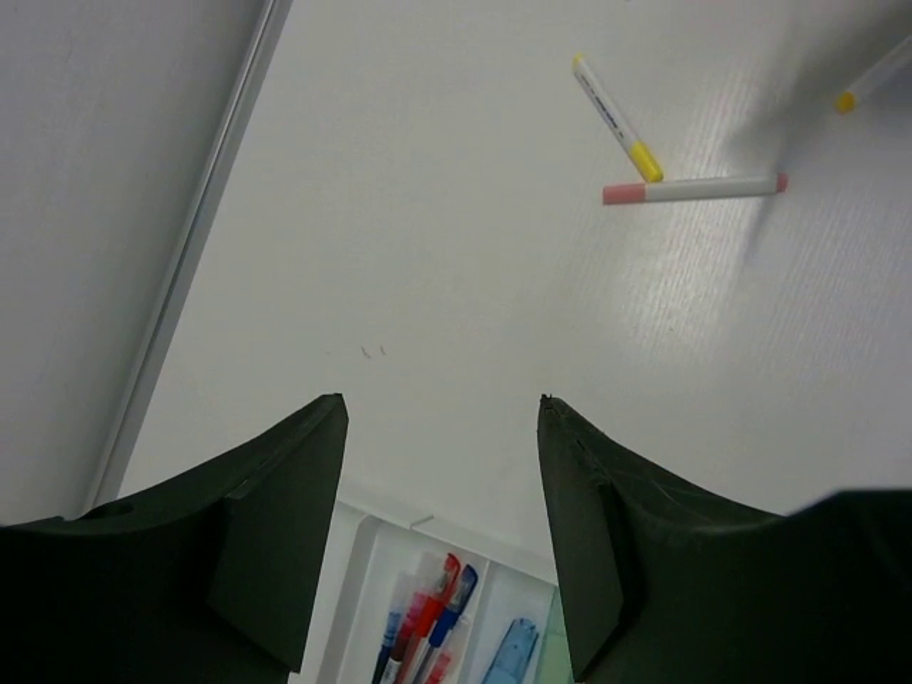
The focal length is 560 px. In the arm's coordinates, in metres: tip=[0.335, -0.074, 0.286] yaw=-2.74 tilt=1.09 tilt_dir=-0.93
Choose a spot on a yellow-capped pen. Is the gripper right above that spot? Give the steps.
Yellow-capped pen: pixel (616, 117)
Going straight down, the gripper lands at: (608, 427)
Error right in the picture ≈ 0.019 m
Error up in the picture ≈ 0.232 m
Picture right, in the arm's axes = (cos(yaw), sin(yaw)) = (cos(-2.74), sin(-2.74)) = (-0.920, -0.391)
Picture up, in the arm's axes = (-sin(yaw), cos(yaw)) = (0.391, -0.920)
Move = error right · picture right + error up · picture up = 0.019 · (-0.920, -0.391) + 0.232 · (0.391, -0.920) = (0.073, -0.221) m
Target = tip + move = (0.335, -0.074) + (0.073, -0.221) = (0.408, -0.295) m
Distance to move = √(0.073² + (-0.221)²) = 0.233 m
Lined up (within 0.02 m)? 0.233 ≥ 0.02, so no
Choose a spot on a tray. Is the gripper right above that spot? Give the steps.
Tray: pixel (413, 523)
Going straight down, the gripper lands at: (608, 427)
Error right in the picture ≈ -0.136 m
Error up in the picture ≈ -0.068 m
Picture right, in the arm's axes = (cos(yaw), sin(yaw)) = (cos(-2.74), sin(-2.74)) = (-0.920, -0.391)
Picture up, in the arm's axes = (-sin(yaw), cos(yaw)) = (0.391, -0.920)
Move = error right · picture right + error up · picture up = -0.136 · (-0.920, -0.391) + (-0.068) · (0.391, -0.920) = (0.099, 0.116) m
Target = tip + move = (0.335, -0.074) + (0.099, 0.116) = (0.434, 0.042) m
Distance to move = √(0.099² + 0.116²) = 0.153 m
Lined up (within 0.02 m)? 0.153 ≥ 0.02, so no
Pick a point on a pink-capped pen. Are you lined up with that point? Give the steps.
Pink-capped pen: pixel (694, 187)
Going straight down, the gripper lands at: (608, 427)
Error right in the picture ≈ 0.070 m
Error up in the picture ≈ 0.168 m
Picture right, in the arm's axes = (cos(yaw), sin(yaw)) = (cos(-2.74), sin(-2.74)) = (-0.920, -0.391)
Picture up, in the arm's axes = (-sin(yaw), cos(yaw)) = (0.391, -0.920)
Move = error right · picture right + error up · picture up = 0.070 · (-0.920, -0.391) + 0.168 · (0.391, -0.920) = (0.001, -0.182) m
Target = tip + move = (0.335, -0.074) + (0.001, -0.182) = (0.336, -0.256) m
Distance to move = √(0.001² + (-0.182)²) = 0.182 m
Lined up (within 0.02 m)? 0.182 ≥ 0.02, so no
